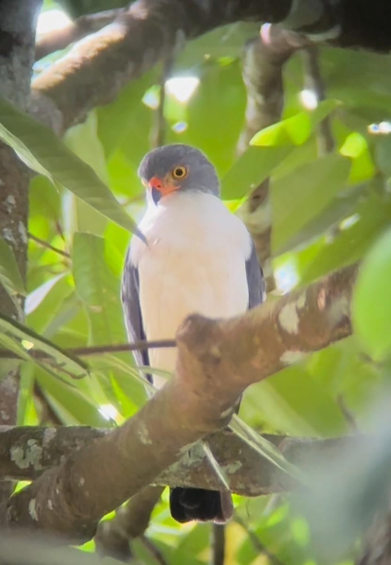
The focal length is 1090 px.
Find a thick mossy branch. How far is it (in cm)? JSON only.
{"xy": [185, 406], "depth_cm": 74.1}
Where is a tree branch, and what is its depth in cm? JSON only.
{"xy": [262, 116], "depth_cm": 115.7}
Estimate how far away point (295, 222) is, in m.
1.026
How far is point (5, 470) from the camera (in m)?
0.924
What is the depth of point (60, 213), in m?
1.111
